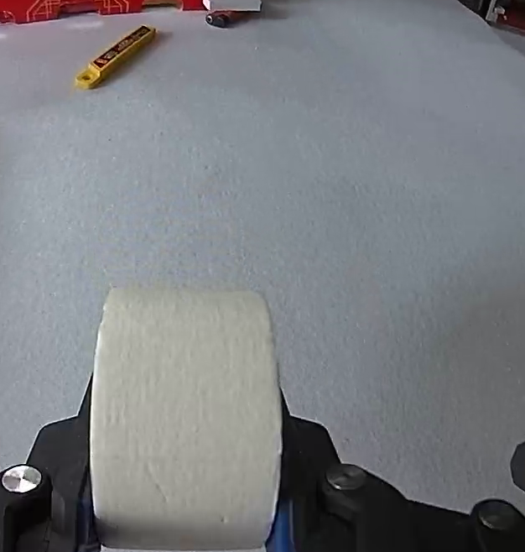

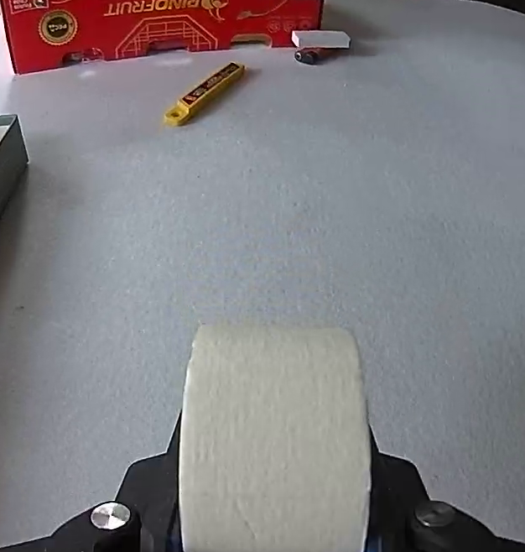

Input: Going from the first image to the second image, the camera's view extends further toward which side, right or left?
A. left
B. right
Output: A
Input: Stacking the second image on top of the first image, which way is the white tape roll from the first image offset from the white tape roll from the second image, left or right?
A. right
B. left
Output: B
